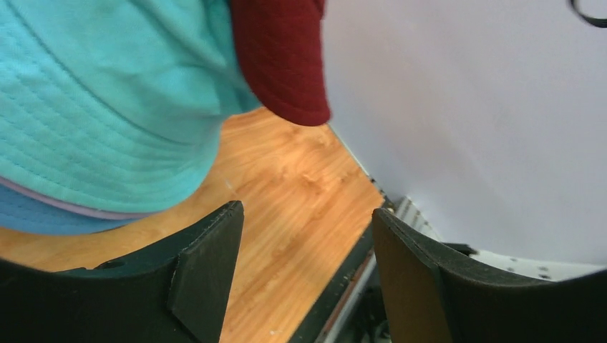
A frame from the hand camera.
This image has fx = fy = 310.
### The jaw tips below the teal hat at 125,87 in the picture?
Yes

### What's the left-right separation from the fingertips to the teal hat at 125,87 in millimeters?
82 mm to the left

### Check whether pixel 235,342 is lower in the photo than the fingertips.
Yes

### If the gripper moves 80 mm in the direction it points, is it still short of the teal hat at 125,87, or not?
No

